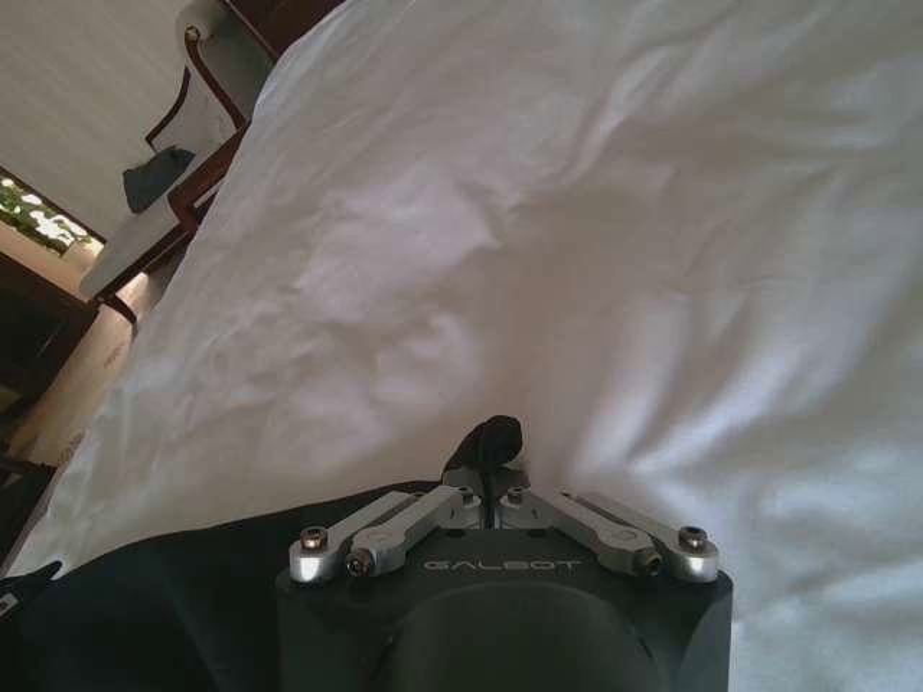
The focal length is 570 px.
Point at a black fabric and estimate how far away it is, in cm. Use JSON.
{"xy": [146, 180], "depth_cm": 333.2}
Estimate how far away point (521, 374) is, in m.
0.279
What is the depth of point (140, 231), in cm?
326.8
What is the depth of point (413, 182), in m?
0.474
